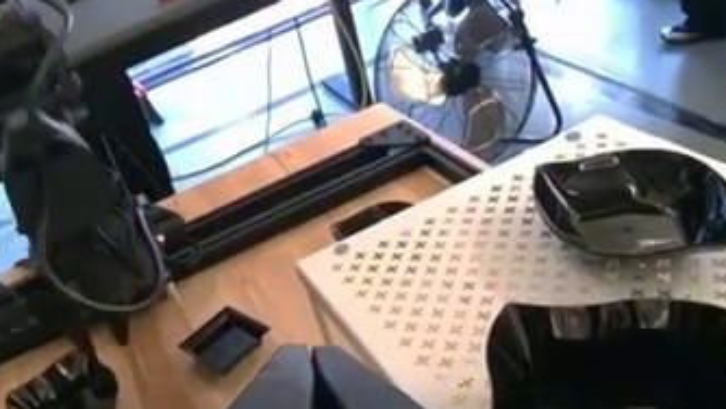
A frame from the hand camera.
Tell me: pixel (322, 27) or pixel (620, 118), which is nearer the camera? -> That would be pixel (620, 118).
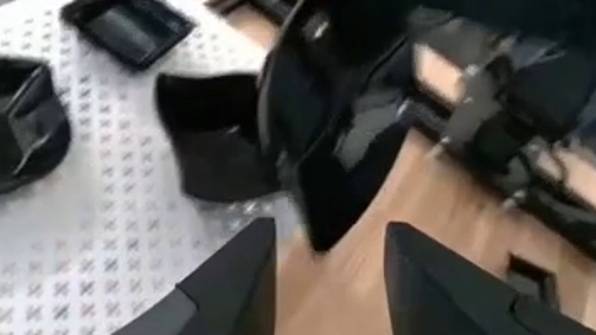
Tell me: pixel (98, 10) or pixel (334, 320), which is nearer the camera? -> That would be pixel (98, 10).
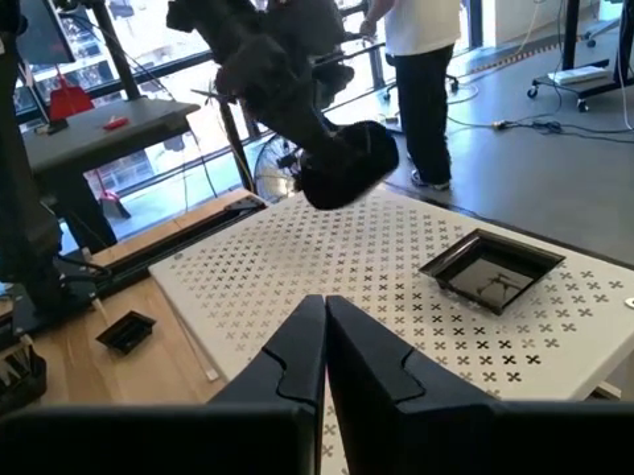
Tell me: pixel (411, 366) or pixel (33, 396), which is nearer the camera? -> That would be pixel (411, 366).
